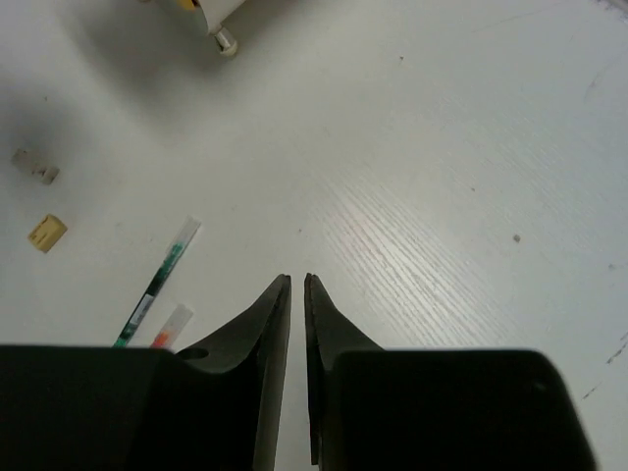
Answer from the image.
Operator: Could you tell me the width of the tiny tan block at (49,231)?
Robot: 2.5 cm.
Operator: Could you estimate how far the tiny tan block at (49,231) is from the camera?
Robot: 38.9 cm.
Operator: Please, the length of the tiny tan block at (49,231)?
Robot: 3.5 cm.
